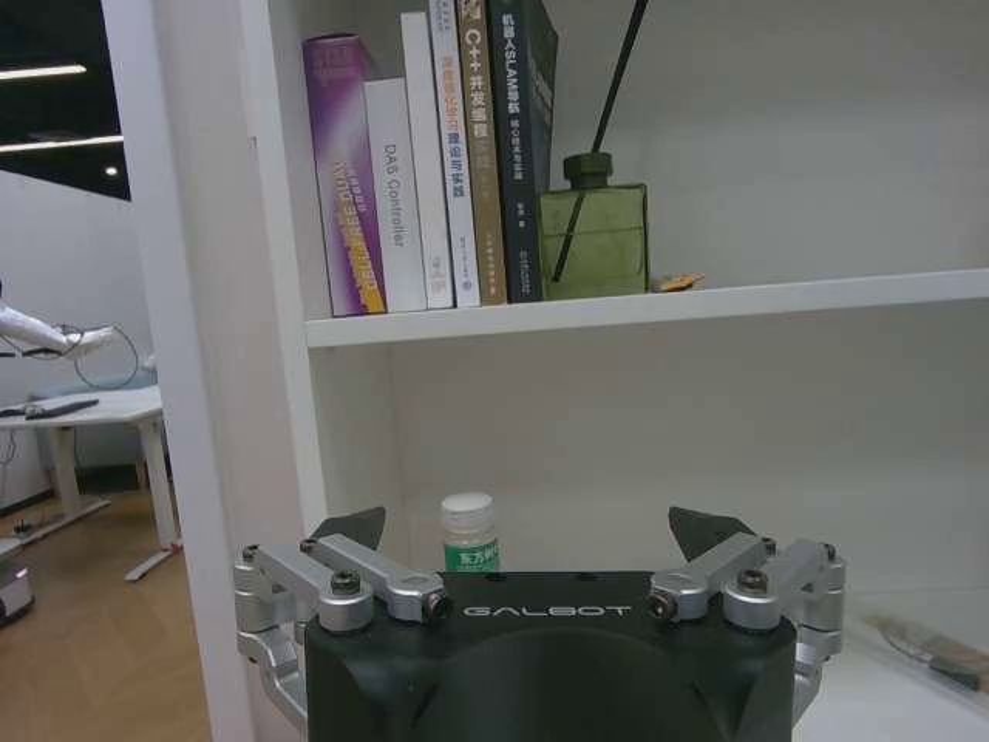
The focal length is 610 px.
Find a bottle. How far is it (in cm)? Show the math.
Position in the image: (465, 513)
Edge pixels: (444, 535), (495, 530)
Size in pixels = √((495 - 444)² + (535 - 530)²) = 51 px
Real size ≈ 3.7 cm
Distance = focal length × real size / size in pixels = 610 × 3.7 / 51 = 44.3 cm
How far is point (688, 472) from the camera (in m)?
0.65
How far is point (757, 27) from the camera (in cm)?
59.4
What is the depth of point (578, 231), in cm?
50.3
